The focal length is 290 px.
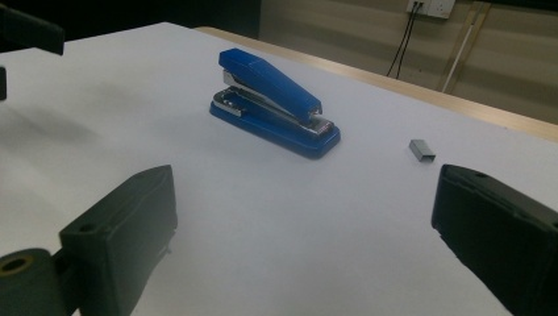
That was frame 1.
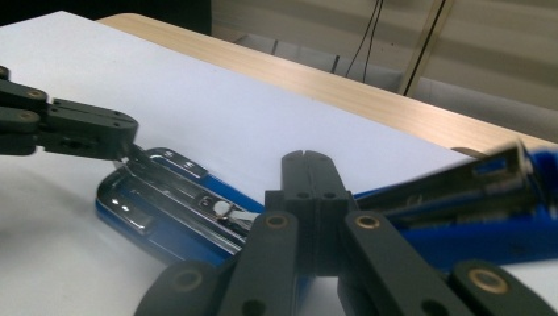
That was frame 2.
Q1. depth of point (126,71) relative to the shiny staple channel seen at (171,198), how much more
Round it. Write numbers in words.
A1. Fourteen centimetres

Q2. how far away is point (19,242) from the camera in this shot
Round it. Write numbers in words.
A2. Fifteen centimetres

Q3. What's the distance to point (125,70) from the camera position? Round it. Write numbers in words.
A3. Twenty-nine centimetres

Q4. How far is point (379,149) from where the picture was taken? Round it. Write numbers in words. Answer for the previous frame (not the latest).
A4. Twenty-six centimetres

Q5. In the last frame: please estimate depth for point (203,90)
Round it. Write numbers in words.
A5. Twenty-eight centimetres

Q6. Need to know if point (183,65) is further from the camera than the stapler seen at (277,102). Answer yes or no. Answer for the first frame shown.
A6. Yes

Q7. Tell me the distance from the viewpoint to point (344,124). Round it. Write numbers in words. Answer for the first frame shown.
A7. Twenty-nine centimetres

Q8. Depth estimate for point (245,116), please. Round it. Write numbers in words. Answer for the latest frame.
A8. Twenty-five centimetres

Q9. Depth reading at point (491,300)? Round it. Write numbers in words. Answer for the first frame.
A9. Fifteen centimetres

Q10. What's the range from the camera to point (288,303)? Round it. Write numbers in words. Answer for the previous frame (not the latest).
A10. Fifteen centimetres

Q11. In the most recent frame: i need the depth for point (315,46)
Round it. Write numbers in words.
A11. One hundred thirty-four centimetres

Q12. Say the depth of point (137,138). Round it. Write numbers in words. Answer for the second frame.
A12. Twenty-two centimetres

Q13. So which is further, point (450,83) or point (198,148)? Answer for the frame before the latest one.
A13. Point (450,83)

